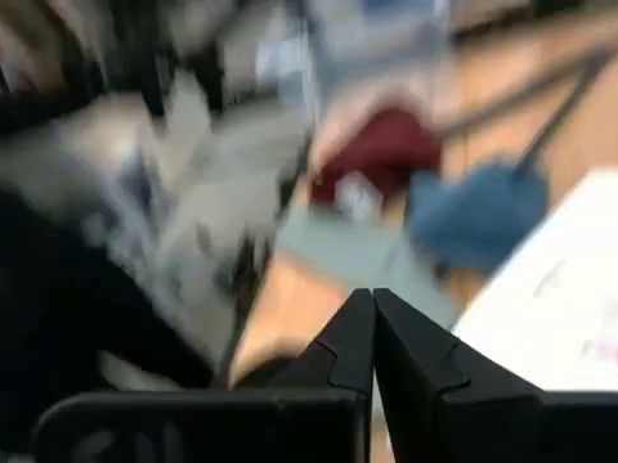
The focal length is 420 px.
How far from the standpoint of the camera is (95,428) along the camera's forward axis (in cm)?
3.6

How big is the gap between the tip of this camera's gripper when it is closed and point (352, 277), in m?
0.331

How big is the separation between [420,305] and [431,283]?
2.7cm

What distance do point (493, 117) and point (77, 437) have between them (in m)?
0.548

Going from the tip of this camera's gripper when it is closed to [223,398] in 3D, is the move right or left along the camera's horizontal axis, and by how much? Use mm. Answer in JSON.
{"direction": "left", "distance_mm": 23}

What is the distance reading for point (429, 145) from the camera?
44.9 cm

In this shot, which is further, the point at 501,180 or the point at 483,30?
the point at 483,30

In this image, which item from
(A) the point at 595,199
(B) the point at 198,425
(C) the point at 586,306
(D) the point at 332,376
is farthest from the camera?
(A) the point at 595,199

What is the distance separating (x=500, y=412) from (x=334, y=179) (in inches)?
17.72

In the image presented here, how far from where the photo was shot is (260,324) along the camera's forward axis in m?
0.459

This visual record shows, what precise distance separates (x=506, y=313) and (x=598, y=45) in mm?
415

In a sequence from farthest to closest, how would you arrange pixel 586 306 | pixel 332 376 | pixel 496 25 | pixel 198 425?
pixel 496 25 > pixel 586 306 > pixel 332 376 > pixel 198 425

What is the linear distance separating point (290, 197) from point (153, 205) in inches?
43.64

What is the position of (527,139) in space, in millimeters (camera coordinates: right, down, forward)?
(244, -103, 451)

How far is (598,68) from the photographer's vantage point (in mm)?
468

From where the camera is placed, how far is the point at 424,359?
66 millimetres

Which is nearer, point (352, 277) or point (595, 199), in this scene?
point (595, 199)

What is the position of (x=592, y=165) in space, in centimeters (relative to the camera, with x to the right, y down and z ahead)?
(27.9, -6.5, 39.2)

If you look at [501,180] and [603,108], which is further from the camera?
[603,108]

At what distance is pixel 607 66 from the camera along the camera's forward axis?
0.468 metres

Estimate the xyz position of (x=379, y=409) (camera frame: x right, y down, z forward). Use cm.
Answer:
(5.8, 14.6, 33.4)

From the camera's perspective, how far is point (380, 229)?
462 mm

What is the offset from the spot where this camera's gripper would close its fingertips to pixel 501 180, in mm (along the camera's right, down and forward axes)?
(143, -61, 225)

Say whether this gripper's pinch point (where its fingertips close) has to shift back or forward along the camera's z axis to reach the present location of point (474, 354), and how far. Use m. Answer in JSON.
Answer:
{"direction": "back", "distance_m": 0.042}

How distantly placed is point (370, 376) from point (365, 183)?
409mm

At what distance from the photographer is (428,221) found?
1.178 feet

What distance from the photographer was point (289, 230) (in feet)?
1.731
